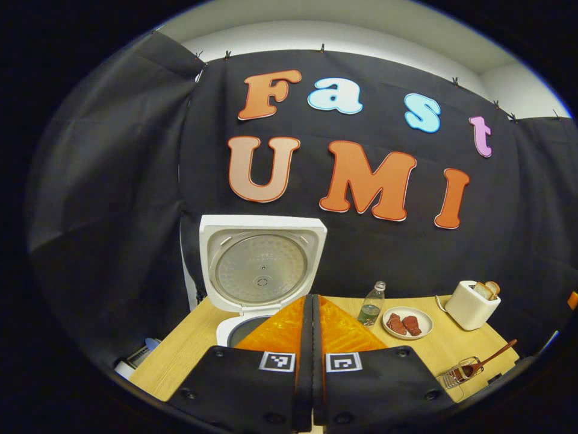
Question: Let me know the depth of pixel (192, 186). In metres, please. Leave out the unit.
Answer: 0.830

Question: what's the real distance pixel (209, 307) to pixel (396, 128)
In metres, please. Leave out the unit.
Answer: 1.058

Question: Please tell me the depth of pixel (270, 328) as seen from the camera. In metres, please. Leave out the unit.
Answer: 0.098

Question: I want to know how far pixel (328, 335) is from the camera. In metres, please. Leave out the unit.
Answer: 0.087

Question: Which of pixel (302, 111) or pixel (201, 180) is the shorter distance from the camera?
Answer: pixel (302, 111)

